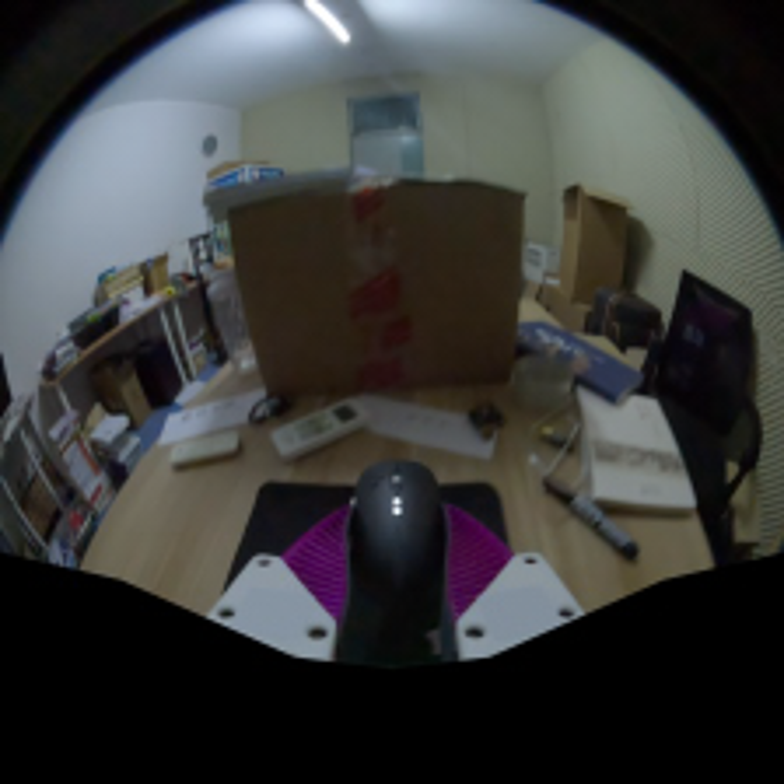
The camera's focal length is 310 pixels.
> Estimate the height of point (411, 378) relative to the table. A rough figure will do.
2 cm
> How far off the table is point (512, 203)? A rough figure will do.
28 cm
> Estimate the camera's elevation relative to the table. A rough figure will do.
26 cm
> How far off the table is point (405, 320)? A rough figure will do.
12 cm
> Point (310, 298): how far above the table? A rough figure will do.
16 cm
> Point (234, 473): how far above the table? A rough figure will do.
0 cm
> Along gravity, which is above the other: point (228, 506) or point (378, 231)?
point (378, 231)
